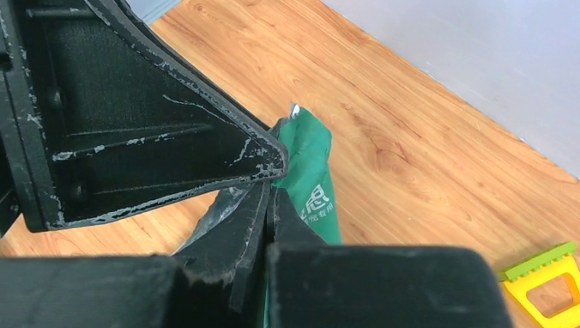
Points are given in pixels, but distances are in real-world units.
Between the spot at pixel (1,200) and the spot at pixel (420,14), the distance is 20.4 in.
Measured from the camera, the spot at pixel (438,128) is 21.1 in away.
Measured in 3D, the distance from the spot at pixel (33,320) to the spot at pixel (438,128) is 22.1 in.
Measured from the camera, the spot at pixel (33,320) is 1.2 in away.
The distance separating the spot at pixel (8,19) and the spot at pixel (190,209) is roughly 16.6 in.
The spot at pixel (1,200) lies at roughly 3.9 in from the camera.
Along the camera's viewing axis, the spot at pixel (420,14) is 19.4 in out.
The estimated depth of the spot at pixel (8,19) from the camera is 3.4 in.
